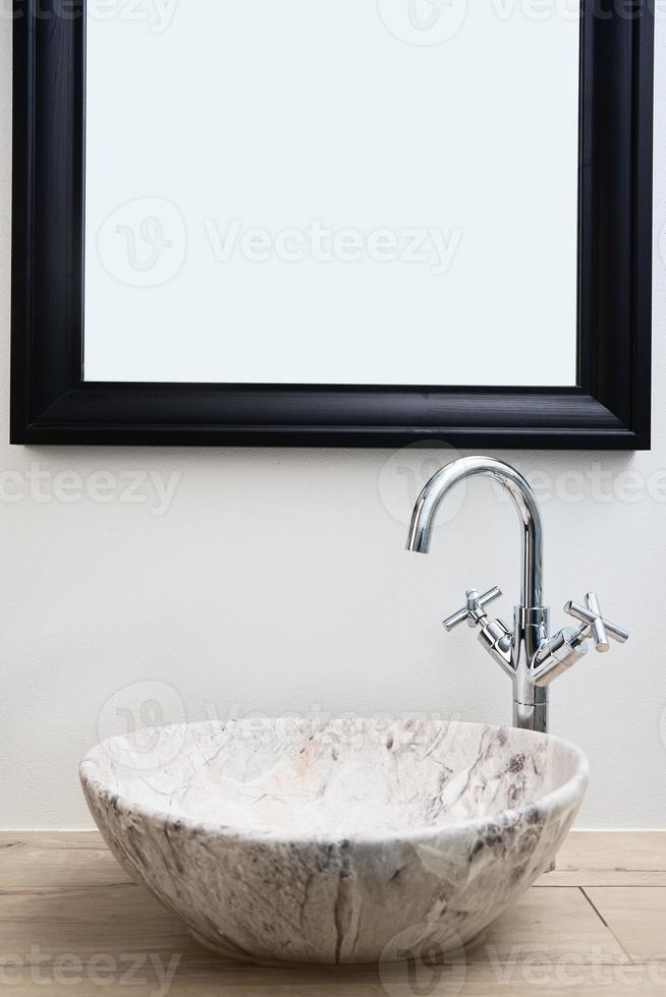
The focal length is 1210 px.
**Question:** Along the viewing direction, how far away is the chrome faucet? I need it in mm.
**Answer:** 1121 mm

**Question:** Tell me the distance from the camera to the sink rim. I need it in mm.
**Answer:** 849 mm

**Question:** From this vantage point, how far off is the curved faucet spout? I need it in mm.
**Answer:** 1115 mm

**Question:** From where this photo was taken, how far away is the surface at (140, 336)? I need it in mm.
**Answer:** 1227 mm

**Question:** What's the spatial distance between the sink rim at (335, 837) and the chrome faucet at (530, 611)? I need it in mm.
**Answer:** 354 mm

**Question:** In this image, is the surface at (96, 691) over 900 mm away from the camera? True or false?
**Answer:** true

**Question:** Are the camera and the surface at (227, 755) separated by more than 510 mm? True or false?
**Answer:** true

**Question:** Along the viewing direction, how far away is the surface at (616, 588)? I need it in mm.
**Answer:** 1234 mm

